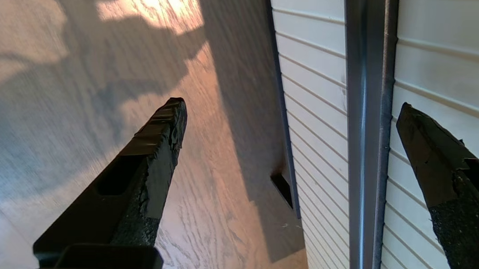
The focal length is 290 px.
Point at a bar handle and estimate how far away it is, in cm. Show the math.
Pixel: (367, 122)
Endpoints: (348, 121), (391, 120)
Size in the image = √((391 − 348)² + (121 − 120)²) = 43 px
Physical size ≈ 2.5 cm
Distance = focal length × physical size / size in the image = 290 × 2.5 / 43 = 16.9 cm
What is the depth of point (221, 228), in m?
0.51
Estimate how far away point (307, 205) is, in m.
0.36
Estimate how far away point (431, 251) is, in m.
0.16
